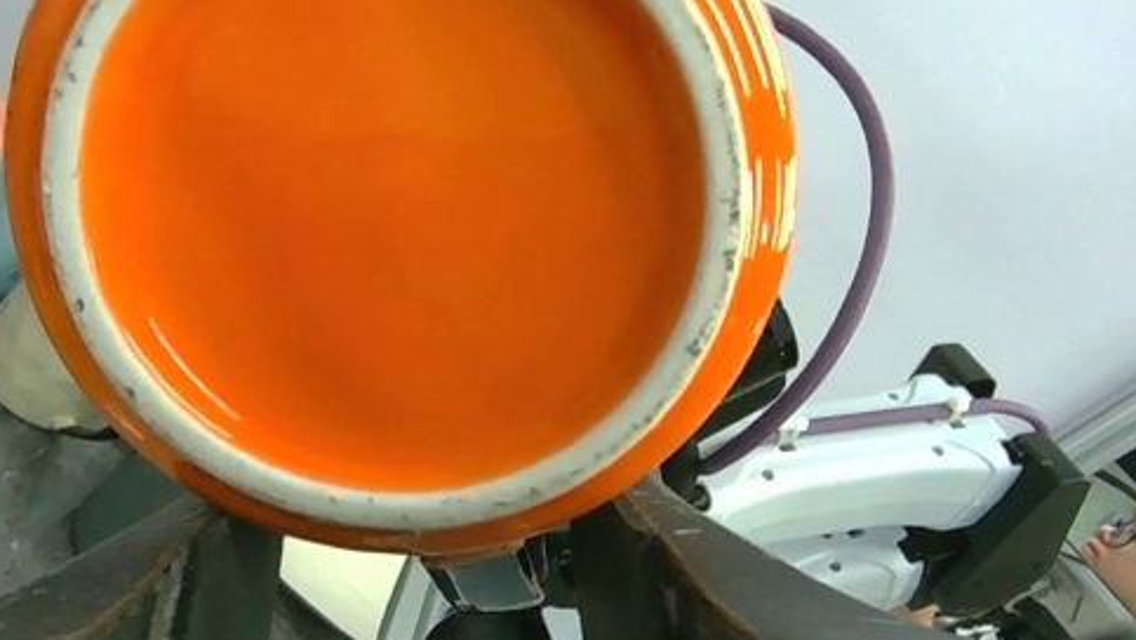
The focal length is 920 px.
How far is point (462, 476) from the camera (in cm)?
10.2
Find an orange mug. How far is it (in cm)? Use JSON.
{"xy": [401, 130], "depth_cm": 9.6}
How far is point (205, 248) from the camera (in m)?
0.098
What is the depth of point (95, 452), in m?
0.545
